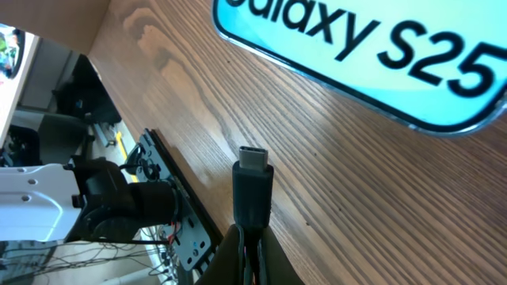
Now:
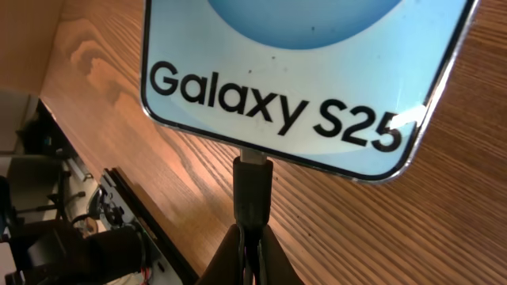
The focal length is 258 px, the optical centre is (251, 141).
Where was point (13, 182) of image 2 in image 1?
[42, 138]
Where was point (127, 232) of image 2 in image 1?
[163, 186]
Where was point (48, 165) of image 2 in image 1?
[75, 127]
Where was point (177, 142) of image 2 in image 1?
[220, 111]
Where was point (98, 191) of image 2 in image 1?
[137, 148]
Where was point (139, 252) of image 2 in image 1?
[173, 206]
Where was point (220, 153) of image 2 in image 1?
[262, 126]
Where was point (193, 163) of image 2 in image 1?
[233, 132]
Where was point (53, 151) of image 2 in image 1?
[82, 114]
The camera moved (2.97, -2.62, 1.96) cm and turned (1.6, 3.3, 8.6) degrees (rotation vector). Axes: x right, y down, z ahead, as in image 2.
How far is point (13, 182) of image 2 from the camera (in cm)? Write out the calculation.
In image 1: (42, 138)
Lens distortion: small
With the camera's turn undone = (42, 138) rotated by (-1.6, -3.3, -8.6) degrees = (18, 179)
Disparity in x = 18 - 13 = 5 px, too small to triangulate
Depth: about 205.3 cm
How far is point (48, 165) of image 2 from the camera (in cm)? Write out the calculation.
In image 1: (75, 127)
Lens distortion: small
With the camera's turn undone = (75, 127) rotated by (-1.6, -3.3, -8.6) degrees = (53, 162)
Disparity in x = 53 - 48 = 5 px, too small to triangulate
Depth: about 218.8 cm
